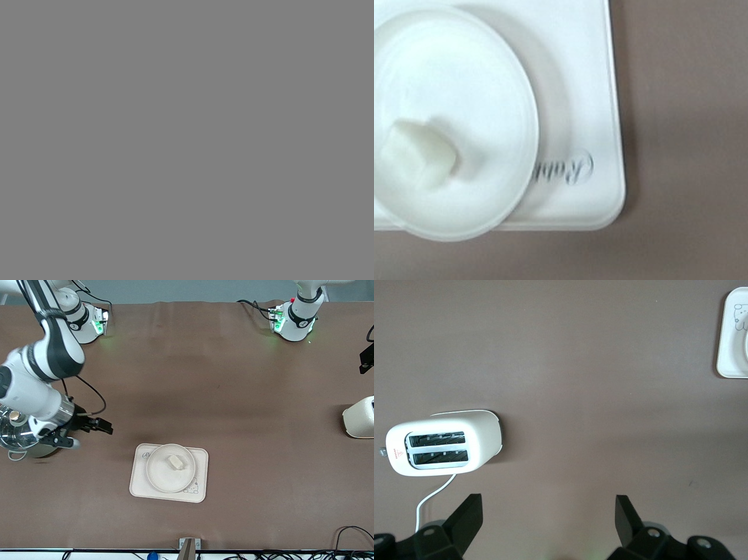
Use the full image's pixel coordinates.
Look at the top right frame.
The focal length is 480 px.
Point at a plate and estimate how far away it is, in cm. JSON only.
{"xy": [467, 83], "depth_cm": 42.1}
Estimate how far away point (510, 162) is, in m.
0.420
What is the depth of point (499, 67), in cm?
41.0
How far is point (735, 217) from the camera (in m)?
0.373
